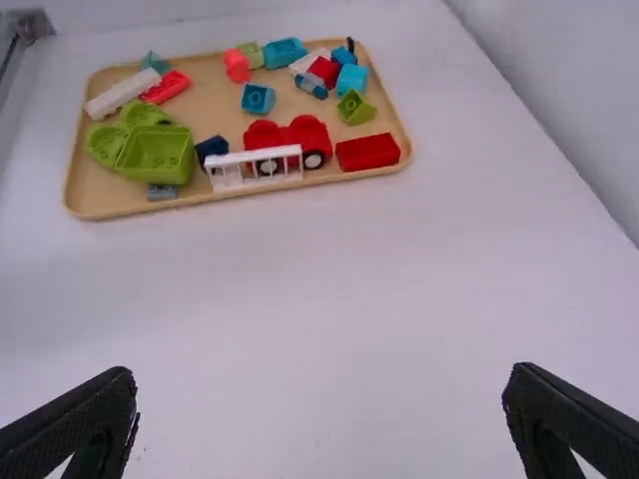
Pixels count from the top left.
How far should I advance the hand so its fingertips are level with the block at [258, 97]?
(a) 26.0 cm
(b) 15.4 cm
(c) 9.1 cm
(d) 44.0 cm
(d)
How far is the red vehicle at [307, 132] from my fingertips?
(a) 37.0 cm
(b) 70.5 cm
(a)
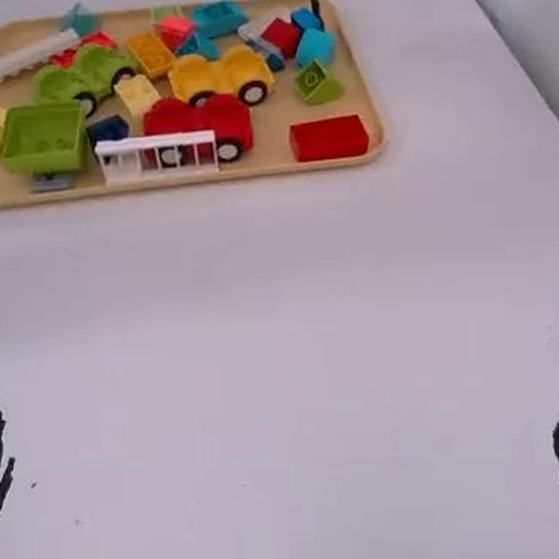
How far should I advance the hand so its fingertips are level with the car at [223, 114]?
(a) 20.0 cm
(b) 43.4 cm
(b)
How far is the red rectangular block at [340, 137] from my fingertips?
(a) 21.8 cm
(b) 10.9 cm
(c) 43.3 cm
(c)
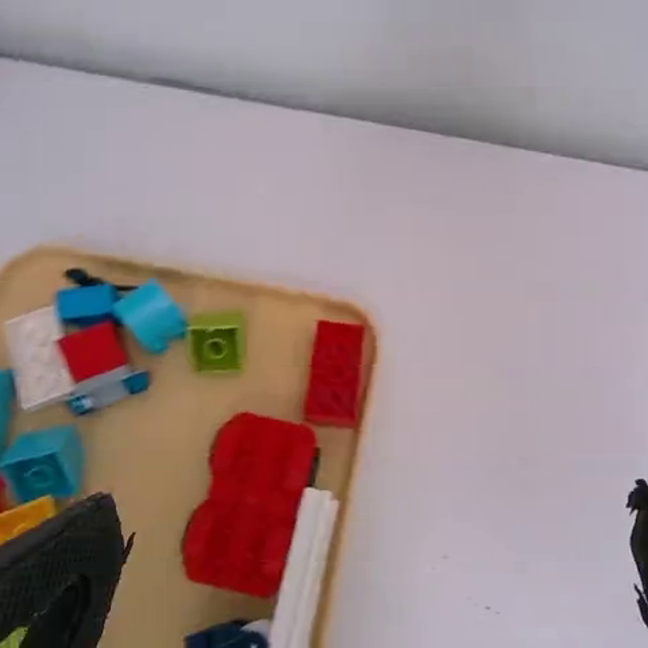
How far should I advance the hand so its fingertips are level with the red block at [339, 343]?
(a) 36.1 cm
(b) 22.8 cm
(b)
